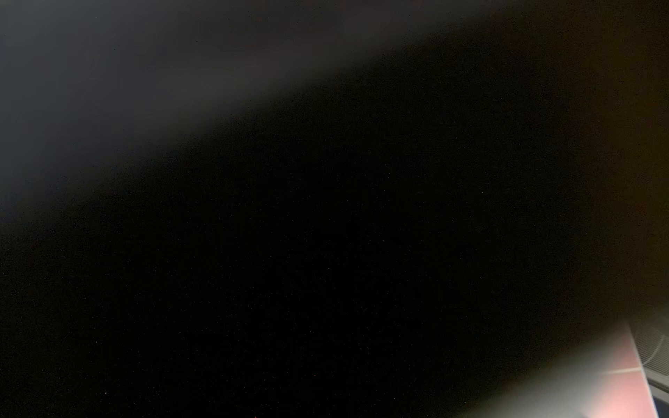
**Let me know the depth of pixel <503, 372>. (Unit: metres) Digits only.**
0.062

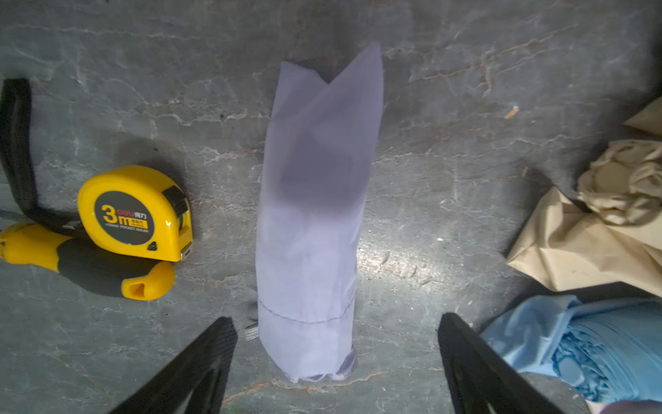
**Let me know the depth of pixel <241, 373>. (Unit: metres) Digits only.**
0.214

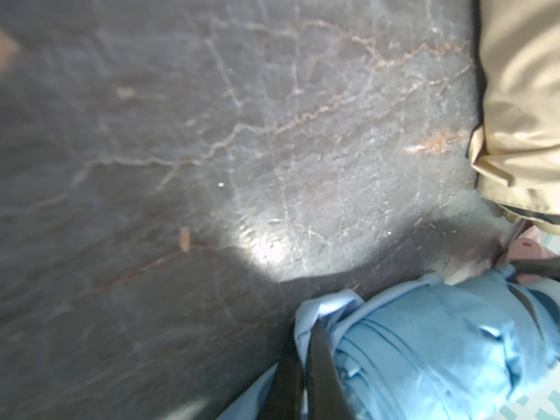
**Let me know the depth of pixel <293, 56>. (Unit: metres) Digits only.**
0.054

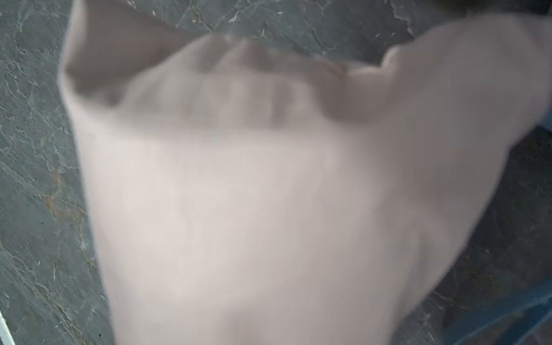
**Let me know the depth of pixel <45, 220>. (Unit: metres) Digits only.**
0.179

